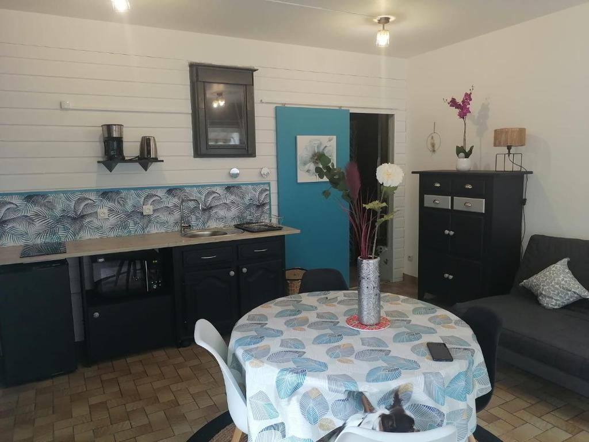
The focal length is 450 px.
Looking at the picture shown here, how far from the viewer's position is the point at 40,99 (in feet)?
11.5

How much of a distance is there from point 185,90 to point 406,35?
213 cm

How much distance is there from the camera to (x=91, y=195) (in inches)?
147

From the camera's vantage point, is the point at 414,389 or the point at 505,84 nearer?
the point at 414,389

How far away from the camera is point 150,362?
3.45m

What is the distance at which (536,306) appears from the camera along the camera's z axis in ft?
10.9

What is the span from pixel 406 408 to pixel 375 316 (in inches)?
21.0

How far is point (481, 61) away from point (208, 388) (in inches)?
151

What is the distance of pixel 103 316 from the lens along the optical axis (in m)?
3.37

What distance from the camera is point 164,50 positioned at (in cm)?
393

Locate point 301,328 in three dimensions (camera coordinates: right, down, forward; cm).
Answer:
(3, 50, 209)

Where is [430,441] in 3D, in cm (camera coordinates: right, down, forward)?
(38, 62, 127)

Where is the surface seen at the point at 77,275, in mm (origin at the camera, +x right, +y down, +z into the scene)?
(-1807, 452, 3738)

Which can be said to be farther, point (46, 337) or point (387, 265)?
point (387, 265)

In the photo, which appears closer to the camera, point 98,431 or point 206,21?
point 98,431

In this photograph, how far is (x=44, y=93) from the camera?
3525mm

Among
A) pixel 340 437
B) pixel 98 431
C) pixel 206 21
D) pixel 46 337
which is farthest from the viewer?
pixel 206 21

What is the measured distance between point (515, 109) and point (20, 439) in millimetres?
4468

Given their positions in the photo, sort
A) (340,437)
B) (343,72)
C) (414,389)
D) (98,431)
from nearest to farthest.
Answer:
1. (340,437)
2. (414,389)
3. (98,431)
4. (343,72)

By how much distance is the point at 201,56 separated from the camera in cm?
409

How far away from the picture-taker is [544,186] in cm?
389

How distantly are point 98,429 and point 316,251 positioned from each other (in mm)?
2799

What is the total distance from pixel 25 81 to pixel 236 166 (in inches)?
72.3
